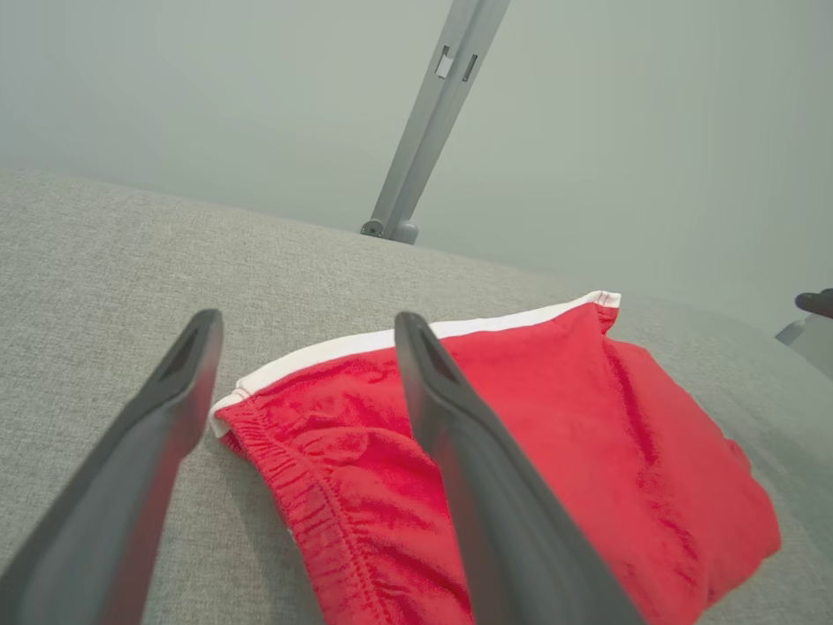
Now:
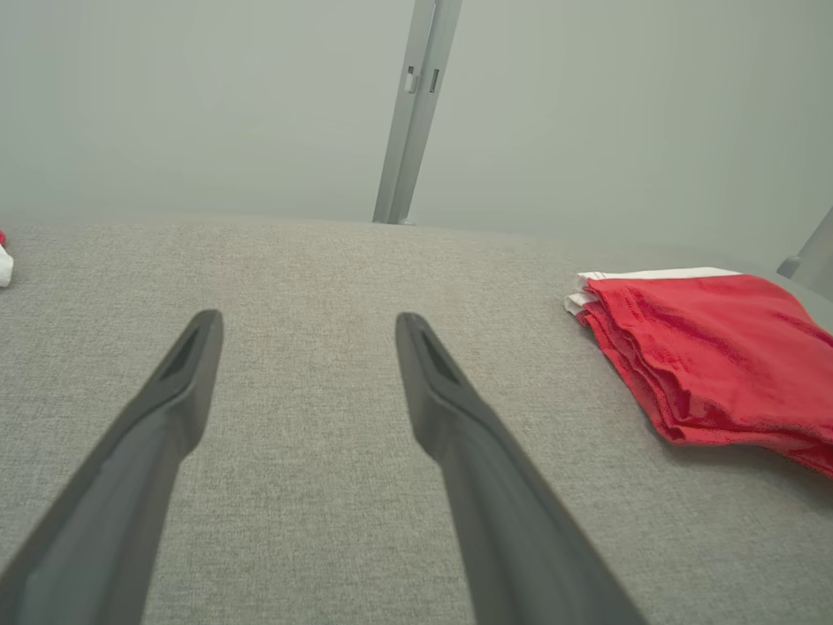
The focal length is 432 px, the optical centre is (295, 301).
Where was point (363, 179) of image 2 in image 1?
[367, 170]
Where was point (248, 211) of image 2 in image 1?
[231, 186]
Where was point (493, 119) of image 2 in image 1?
[527, 125]
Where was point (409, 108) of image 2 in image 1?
[435, 96]
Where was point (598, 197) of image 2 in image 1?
[619, 230]
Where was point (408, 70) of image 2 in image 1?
[442, 50]
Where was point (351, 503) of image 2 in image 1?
out of view
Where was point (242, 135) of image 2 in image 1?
[234, 97]
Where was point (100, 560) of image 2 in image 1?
on the gripper
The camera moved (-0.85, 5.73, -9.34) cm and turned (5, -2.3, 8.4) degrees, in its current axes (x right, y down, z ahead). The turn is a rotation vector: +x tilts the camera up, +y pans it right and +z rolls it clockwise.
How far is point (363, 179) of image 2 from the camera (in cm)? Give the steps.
In image 1: (367, 170)
Lens distortion: small
Corrected for the turn = (367, 170) rotated by (-5, 2.3, -8.4) degrees = (366, 199)
Disparity in y = 199 − 179 = 20 px
Pixels from centre = 199 − 301 = -102 px
Depth = (focal length × move down − pixels from centre × move ahead) / disparity = (432 × 5.73 − (-102) × (-9.34)) / 20 = (2475.36 − 952.68) / 20 = 1522.68 / 20 = 76.1 cm
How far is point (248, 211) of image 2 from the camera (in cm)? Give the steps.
In image 1: (231, 186)
Lens distortion: small
Corrected for the turn = (231, 186) rotated by (-5, 2.3, -8.4) degrees = (237, 235)
Disparity in y = 235 − 211 = 24 px
Pixels from centre = 235 − 301 = -66 px
Depth = (focal length × move down − pixels from centre × move ahead) / disparity = (432 × 5.73 − (-66) × (-9.34)) / 24 = (2475.36 − 616.44) / 24 = 1858.92 / 24 = 77.5 cm
